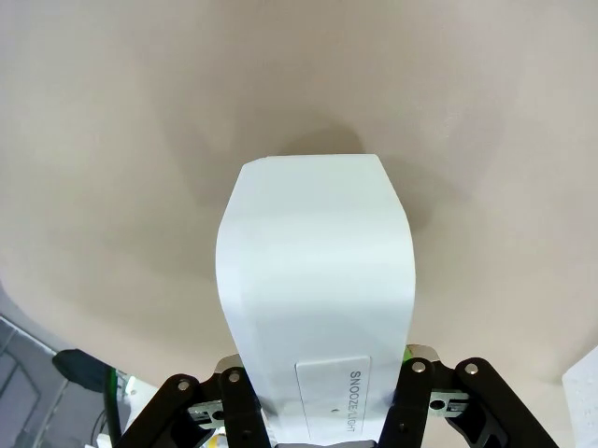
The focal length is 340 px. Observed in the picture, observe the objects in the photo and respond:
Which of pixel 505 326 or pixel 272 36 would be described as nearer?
pixel 272 36

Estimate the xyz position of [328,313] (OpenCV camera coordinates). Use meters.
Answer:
(0.006, 0.019, 0.073)

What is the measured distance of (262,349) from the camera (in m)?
0.080

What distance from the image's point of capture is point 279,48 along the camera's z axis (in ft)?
0.360

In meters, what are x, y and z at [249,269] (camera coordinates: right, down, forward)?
(-0.010, 0.008, 0.071)

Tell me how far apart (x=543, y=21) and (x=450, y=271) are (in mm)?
125

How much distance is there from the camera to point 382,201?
0.256 feet

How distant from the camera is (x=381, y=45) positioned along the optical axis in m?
0.106

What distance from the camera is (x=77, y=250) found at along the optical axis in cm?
17.7

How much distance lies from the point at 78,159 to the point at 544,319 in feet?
0.943

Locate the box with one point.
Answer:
(318,279)

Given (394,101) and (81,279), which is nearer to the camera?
(394,101)

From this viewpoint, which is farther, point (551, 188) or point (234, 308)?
point (551, 188)

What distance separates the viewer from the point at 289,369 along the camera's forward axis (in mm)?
84

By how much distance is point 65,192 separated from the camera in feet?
0.504

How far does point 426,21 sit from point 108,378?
53.1 centimetres

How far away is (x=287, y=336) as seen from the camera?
77 mm

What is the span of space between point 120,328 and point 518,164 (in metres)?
0.262
